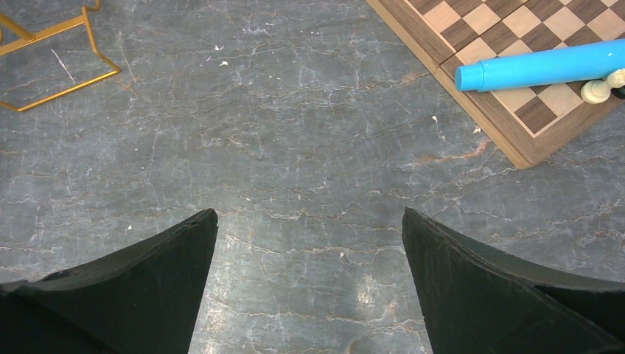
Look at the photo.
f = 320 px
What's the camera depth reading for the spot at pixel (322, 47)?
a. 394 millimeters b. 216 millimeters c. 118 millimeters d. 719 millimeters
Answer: a
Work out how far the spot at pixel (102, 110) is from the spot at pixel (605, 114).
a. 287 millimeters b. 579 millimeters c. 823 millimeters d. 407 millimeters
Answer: b
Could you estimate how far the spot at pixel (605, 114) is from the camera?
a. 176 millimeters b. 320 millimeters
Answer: b
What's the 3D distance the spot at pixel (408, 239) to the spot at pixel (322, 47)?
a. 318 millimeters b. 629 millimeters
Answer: a
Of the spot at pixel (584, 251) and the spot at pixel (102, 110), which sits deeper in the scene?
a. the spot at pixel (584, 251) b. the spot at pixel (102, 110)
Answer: b
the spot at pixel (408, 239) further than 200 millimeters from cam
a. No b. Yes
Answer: a
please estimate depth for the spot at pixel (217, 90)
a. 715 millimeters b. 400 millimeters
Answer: b
